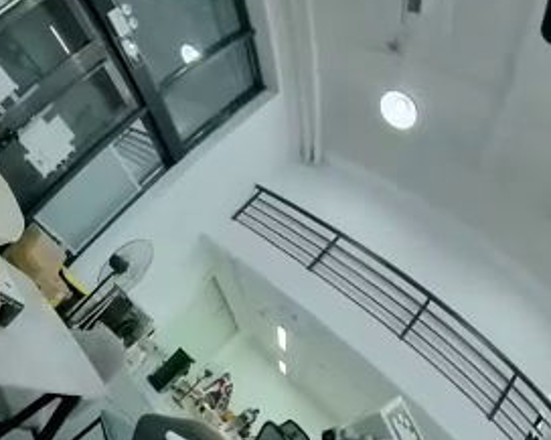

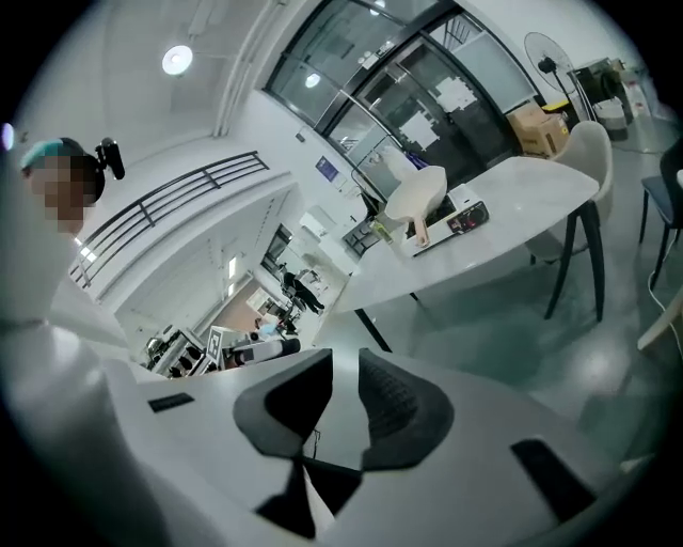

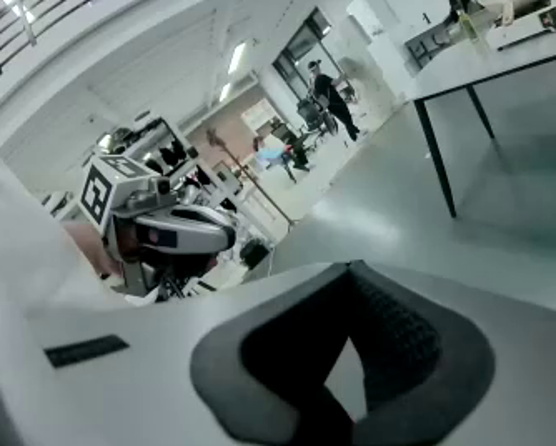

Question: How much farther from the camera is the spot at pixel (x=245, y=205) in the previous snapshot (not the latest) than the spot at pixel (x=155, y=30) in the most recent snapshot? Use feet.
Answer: 1.1 feet.

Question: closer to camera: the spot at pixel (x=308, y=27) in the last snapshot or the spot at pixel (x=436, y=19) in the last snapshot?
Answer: The spot at pixel (x=436, y=19) in the last snapshot.

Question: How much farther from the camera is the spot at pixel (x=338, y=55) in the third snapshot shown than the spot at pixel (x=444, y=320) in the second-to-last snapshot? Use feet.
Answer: 7.9 feet.

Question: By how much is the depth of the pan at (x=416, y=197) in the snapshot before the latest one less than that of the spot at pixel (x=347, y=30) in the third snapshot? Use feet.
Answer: 7.9 feet.

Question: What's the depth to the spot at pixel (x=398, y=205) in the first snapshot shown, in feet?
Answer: About 15.7 feet.

